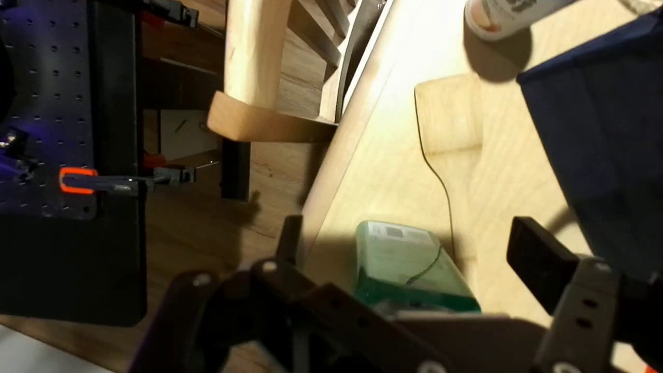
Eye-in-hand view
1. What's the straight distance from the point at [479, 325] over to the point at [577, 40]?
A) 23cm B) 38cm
B
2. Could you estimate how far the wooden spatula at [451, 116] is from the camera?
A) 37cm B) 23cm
A
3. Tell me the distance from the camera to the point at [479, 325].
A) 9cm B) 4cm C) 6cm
A
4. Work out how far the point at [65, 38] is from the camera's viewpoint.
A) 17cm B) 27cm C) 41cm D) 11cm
C
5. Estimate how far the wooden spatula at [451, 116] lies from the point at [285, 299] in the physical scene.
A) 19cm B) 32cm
B
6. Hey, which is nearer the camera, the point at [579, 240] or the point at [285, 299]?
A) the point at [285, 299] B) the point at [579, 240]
A
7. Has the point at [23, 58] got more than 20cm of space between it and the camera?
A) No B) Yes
B
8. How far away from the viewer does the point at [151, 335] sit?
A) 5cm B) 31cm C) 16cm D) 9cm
D
